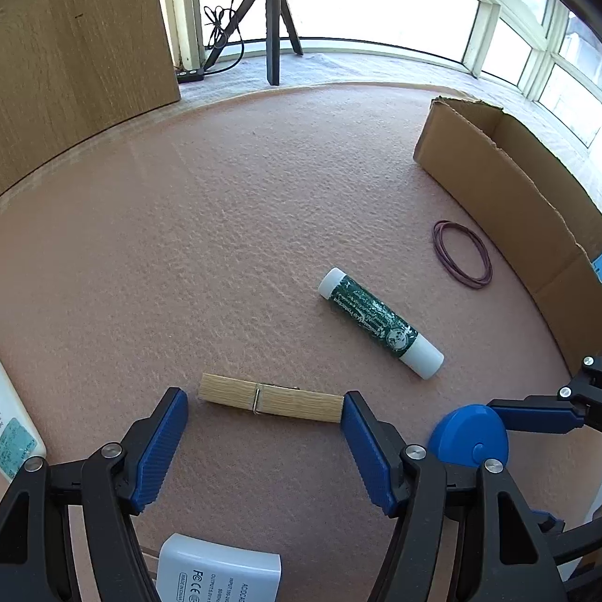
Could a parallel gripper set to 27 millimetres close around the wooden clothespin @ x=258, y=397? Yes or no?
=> Yes
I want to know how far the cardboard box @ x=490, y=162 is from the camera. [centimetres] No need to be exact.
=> 13 centimetres
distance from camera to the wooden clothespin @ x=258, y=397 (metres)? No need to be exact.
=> 0.11 metres
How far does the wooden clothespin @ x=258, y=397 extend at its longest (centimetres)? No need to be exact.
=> 6 centimetres
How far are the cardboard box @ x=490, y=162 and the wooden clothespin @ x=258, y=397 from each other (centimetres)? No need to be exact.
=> 21 centimetres
